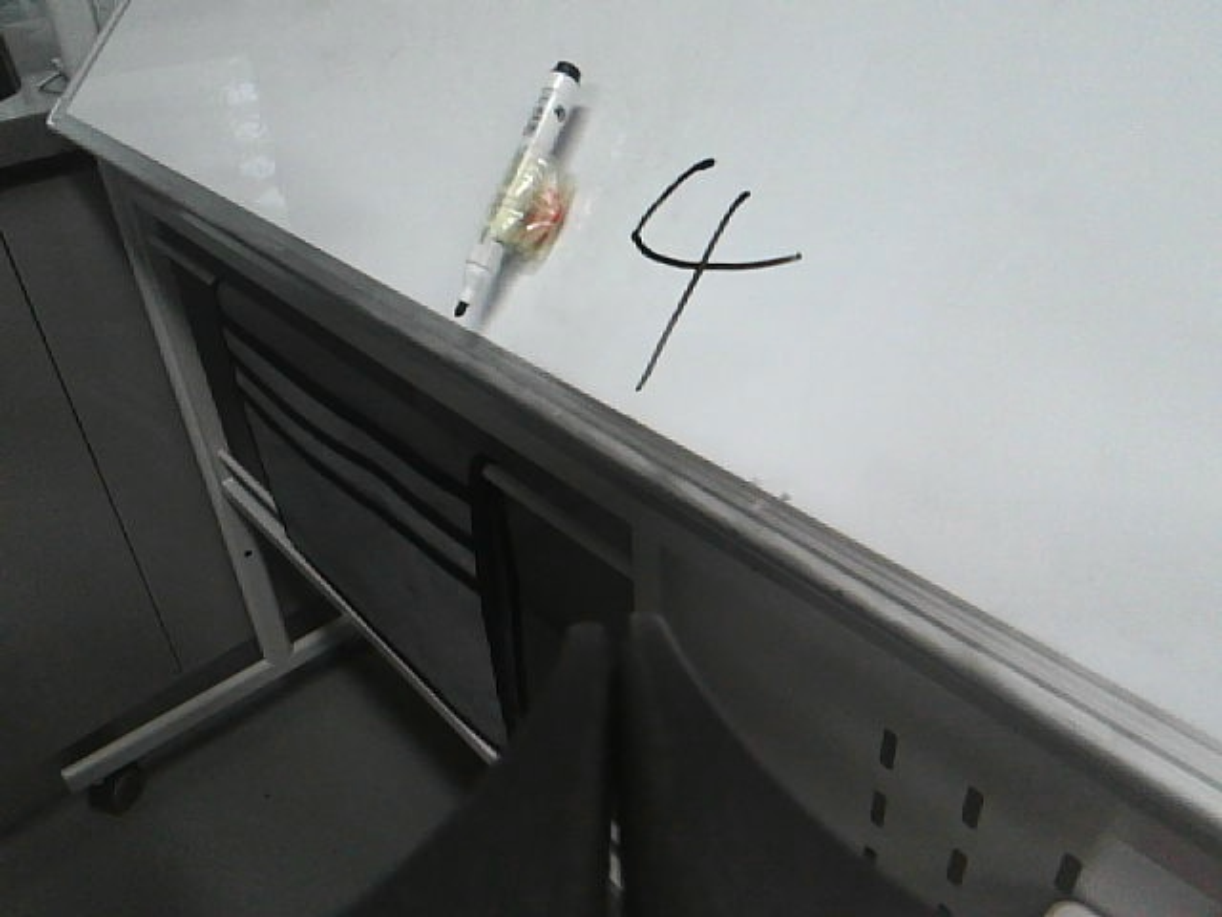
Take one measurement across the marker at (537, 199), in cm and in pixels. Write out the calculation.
True size ≈ 3.0 cm
Edges: (502, 184), (561, 210)
Size in pixels = √((561 - 502)² + (210 - 184)²) = 64 px
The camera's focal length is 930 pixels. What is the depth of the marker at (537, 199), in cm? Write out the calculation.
Depth = focal length · true size / size in pixels = 930 · 3.0 / 64 = 43.6 cm
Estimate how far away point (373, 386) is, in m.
0.655
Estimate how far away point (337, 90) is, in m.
0.598
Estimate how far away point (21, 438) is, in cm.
101.7
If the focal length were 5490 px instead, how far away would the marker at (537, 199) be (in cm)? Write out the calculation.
Depth = focal length · true size / size in pixels = 5490 · 3.0 / 64 = 257.3 cm
